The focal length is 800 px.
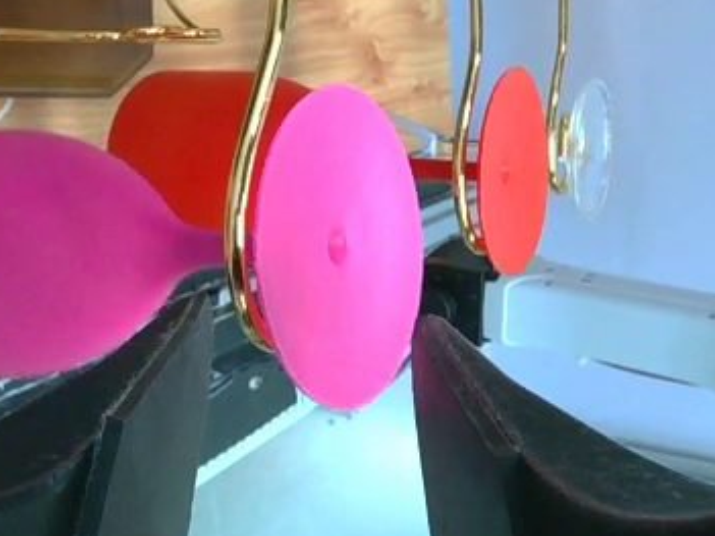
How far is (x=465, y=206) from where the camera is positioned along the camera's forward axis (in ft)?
0.886

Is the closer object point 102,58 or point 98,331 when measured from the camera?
point 98,331

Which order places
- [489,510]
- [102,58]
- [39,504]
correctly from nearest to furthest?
1. [39,504]
2. [489,510]
3. [102,58]

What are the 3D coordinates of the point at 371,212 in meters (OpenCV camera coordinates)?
(0.003, -0.014, 0.198)

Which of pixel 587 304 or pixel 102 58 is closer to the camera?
pixel 102 58

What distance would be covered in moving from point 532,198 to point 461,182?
56 millimetres

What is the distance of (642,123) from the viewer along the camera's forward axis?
2.718 ft

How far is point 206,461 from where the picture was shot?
568 millimetres

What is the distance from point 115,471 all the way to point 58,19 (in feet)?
1.270

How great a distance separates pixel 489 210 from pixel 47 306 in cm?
15.1

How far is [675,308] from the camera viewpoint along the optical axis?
0.535 metres

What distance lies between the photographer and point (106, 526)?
80 millimetres

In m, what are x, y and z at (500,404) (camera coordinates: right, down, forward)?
(0.017, 0.016, 0.097)

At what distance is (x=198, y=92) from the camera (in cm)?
32.5

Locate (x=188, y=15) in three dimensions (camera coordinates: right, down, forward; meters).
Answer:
(-0.113, -0.168, 0.514)

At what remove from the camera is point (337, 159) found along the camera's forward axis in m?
0.185

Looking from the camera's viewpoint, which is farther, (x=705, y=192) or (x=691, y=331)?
(x=705, y=192)

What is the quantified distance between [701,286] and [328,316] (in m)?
0.753

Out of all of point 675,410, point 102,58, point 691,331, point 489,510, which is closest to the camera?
point 489,510

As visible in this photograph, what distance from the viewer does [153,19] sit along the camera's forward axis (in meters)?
0.480

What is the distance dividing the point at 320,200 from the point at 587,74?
0.735 metres

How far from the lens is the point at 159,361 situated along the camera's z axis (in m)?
0.107

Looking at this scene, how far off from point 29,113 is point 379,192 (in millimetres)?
292
